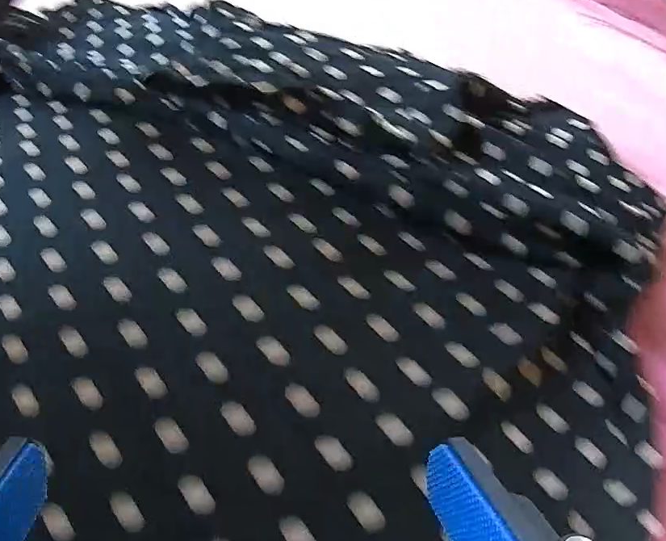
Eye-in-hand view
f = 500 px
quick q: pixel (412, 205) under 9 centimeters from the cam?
No
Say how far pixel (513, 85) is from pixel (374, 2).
About 230 millimeters apart.
